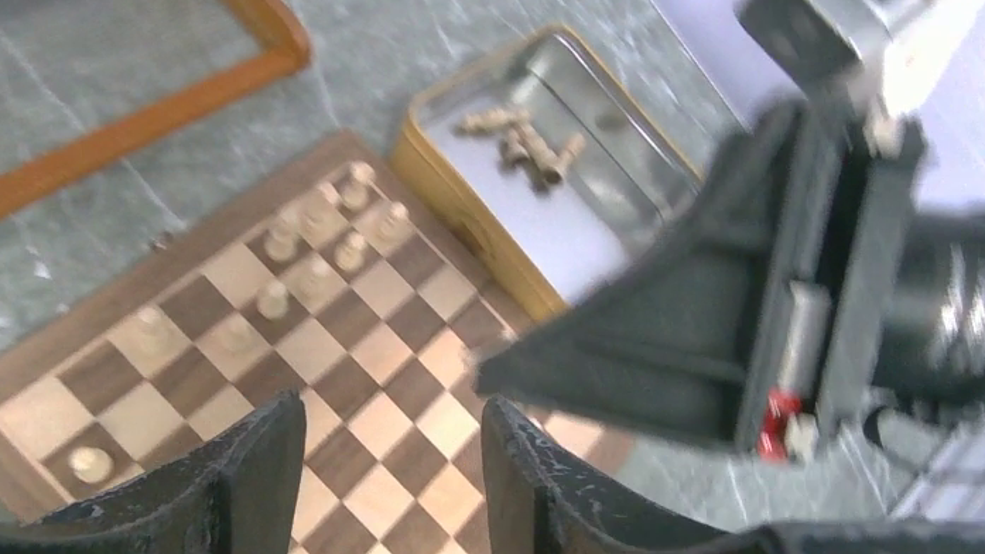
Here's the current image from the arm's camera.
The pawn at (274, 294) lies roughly 20.1 centimeters from the fingertips.
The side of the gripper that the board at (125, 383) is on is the left.
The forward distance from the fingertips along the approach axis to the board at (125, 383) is 9.7 centimeters.
